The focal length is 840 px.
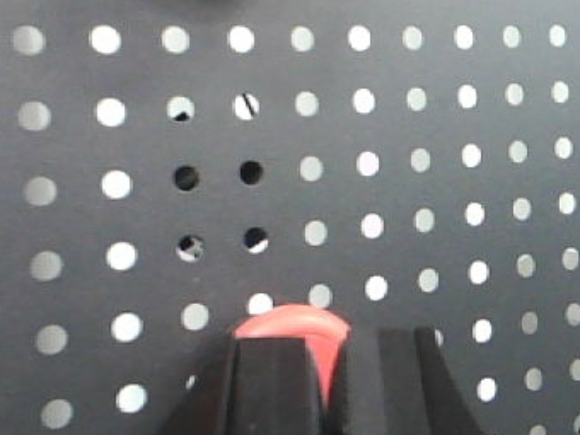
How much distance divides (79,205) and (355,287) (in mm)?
69

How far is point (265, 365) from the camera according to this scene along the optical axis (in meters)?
0.108

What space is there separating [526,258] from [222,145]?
0.091 m

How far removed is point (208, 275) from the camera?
19.2 cm

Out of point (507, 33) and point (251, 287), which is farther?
point (507, 33)

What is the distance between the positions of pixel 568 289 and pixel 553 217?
21 mm

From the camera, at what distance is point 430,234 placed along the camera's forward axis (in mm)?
213

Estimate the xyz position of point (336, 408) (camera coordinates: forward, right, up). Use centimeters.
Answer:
(10.0, 0.6, -2.2)

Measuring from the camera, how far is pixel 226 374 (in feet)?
0.351

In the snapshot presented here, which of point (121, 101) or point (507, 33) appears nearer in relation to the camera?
point (121, 101)

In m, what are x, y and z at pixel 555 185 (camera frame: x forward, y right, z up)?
(0.229, 0.073, 0.009)

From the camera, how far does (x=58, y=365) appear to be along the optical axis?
0.180 meters

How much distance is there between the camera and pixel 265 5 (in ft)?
0.634

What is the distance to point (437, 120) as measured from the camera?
21.2 centimetres

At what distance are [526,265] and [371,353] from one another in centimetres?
13.2

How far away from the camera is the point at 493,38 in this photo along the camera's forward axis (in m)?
0.218

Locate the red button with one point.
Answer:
(292, 326)
